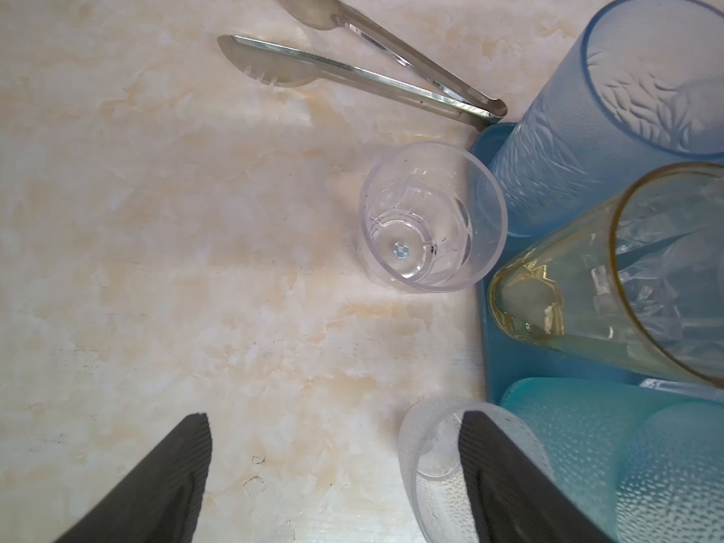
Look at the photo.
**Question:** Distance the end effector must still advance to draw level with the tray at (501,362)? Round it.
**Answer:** around 12 centimeters

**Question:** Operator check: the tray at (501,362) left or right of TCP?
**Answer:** right

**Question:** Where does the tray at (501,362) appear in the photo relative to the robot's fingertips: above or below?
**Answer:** above

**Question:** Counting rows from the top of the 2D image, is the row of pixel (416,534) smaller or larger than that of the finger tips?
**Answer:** larger

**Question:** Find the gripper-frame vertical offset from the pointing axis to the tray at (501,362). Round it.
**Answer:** 10 centimeters down

